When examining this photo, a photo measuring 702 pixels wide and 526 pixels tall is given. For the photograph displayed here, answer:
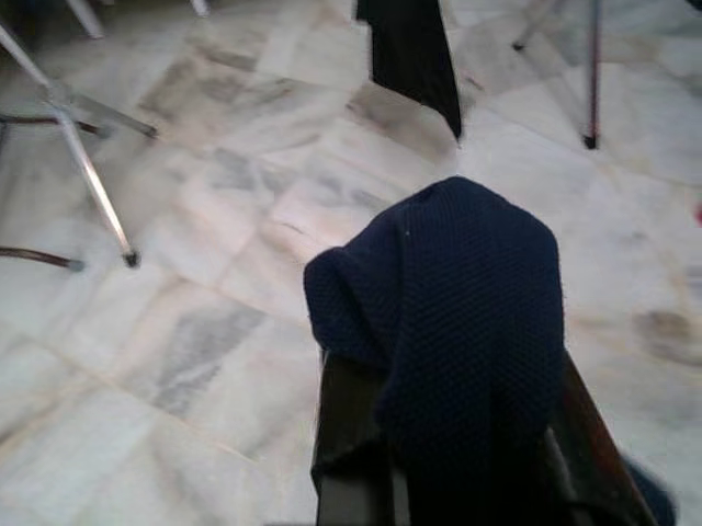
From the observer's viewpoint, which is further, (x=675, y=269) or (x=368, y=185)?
(x=368, y=185)

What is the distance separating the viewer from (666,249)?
2.776 feet

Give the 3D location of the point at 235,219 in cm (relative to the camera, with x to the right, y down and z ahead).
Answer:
(-27.0, -9.4, 102.1)

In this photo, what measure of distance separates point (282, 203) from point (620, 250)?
2.325ft

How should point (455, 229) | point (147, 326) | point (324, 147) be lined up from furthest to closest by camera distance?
1. point (324, 147)
2. point (147, 326)
3. point (455, 229)

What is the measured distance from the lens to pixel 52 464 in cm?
79.3

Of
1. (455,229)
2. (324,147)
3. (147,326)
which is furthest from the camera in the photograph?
(324,147)

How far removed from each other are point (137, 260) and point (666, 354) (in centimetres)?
106.6

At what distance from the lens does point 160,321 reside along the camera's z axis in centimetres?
90.5

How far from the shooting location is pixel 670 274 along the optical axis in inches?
32.46

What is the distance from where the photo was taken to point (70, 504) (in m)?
0.76

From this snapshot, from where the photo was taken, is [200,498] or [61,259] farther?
[61,259]

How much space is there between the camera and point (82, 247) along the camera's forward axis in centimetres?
104.0

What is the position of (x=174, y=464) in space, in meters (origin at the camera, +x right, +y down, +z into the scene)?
(-0.304, 0.348, 0.757)

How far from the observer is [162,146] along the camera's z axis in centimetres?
120.1

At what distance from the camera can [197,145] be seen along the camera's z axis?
1.18 meters

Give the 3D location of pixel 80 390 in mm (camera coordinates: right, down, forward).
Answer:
(-524, 250, 851)

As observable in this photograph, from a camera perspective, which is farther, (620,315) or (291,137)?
(291,137)

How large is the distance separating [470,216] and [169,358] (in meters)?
0.90

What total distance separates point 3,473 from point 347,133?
0.99m

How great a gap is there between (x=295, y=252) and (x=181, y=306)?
0.26m

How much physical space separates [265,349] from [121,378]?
28.8 cm

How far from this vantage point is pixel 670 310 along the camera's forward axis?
0.80 metres
